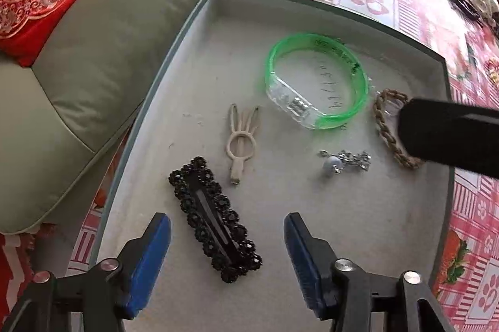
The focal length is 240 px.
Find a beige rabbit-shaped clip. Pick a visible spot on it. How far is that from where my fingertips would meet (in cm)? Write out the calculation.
Where the fingertips would meet: at (226, 218), depth ≈ 13.1 cm
Beige rabbit-shaped clip: at (242, 139), depth ≈ 15.7 cm
Ahead = object depth - fingertip depth = 15.7 - 13.1 = 2.6 cm
Right of the fingertips ≈ 1.0 cm
Down from the fingertips ≈ -4.5 cm
Straight-line distance = sqrt(ahead^2 + right^2 + down^2) = sqrt(2.6^2 + 1.0^2 + (-4.5)^2) = 5.3 cm
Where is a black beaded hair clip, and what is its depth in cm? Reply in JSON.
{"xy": [215, 219], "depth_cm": 14.1}
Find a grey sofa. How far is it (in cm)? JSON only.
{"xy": [75, 75], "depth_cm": 31.6}
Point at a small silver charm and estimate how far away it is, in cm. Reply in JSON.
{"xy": [345, 160], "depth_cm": 14.6}
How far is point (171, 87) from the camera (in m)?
0.16
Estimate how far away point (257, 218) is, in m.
0.15
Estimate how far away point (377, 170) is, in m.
0.14
